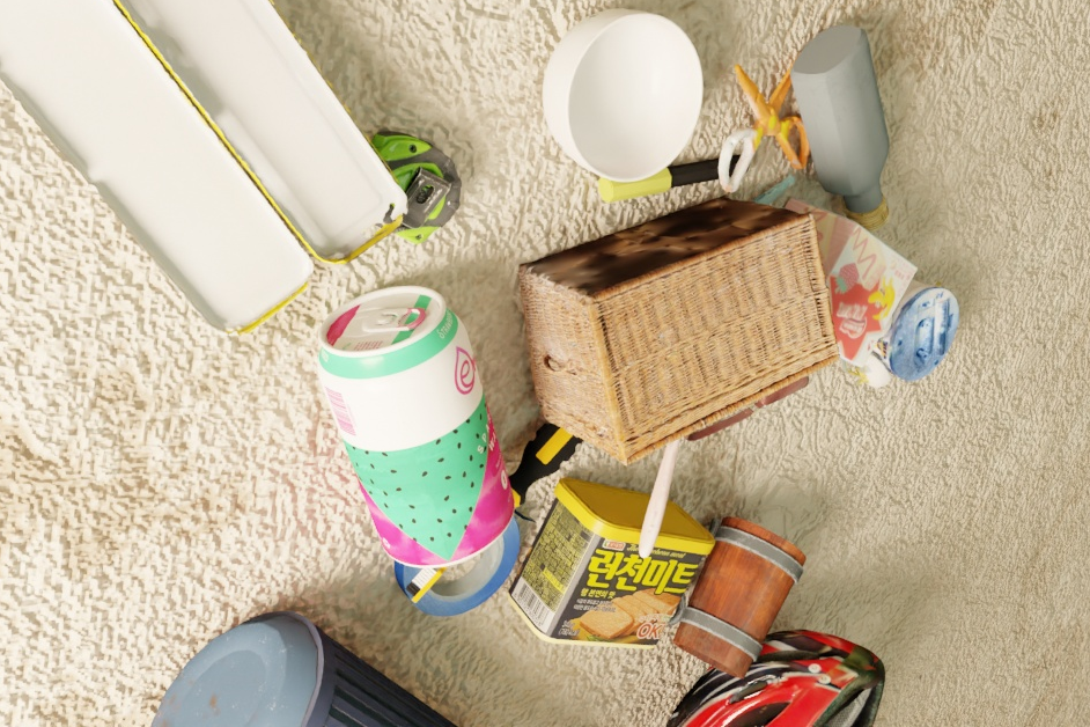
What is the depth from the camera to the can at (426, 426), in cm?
65.4
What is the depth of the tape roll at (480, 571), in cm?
75.2
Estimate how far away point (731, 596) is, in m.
0.851
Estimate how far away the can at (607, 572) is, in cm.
81.3
